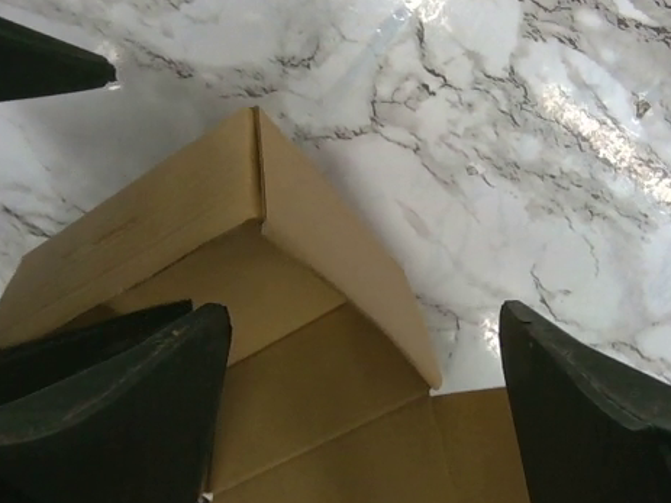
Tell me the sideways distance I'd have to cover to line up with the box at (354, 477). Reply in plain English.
Measured left/right from the fingertips, the box at (354, 477) sits 0.5cm left.
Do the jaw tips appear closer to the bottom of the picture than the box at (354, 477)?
No.
